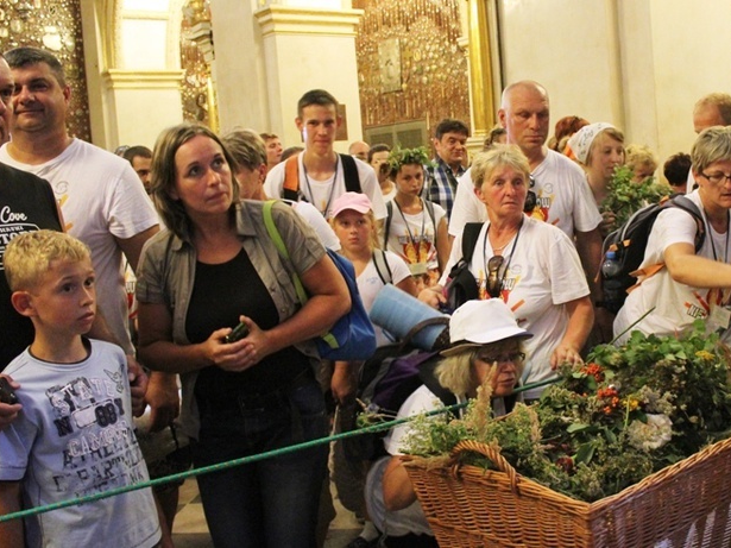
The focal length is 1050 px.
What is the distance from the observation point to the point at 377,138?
60.0 feet

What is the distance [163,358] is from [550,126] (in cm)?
605

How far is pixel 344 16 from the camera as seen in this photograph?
1024cm

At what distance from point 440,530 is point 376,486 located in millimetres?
1245

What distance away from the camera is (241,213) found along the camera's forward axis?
332 cm

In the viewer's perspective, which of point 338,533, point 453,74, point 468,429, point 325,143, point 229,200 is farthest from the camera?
point 453,74

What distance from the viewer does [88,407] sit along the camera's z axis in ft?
9.81

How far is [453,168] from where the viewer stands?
7755 millimetres

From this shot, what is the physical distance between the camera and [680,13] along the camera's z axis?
798 cm

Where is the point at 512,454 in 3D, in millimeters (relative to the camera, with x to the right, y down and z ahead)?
(382, 468, 2728)

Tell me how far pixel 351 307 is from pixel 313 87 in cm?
683

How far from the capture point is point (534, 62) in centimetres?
890

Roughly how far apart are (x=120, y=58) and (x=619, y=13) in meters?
10.3

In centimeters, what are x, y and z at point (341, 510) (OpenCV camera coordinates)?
(-12, 121, 542)

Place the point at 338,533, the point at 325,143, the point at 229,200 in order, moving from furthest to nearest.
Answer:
1. the point at 325,143
2. the point at 338,533
3. the point at 229,200

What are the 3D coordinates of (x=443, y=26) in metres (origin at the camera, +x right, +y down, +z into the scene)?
(1.22, -3.83, 16.33)

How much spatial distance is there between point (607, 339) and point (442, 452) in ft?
8.42

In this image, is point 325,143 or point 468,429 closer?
point 468,429

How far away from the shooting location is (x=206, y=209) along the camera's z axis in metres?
3.27

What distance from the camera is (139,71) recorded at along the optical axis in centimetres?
1663

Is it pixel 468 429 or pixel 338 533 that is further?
pixel 338 533

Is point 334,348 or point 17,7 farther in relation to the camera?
point 17,7

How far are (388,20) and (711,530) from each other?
1571 centimetres
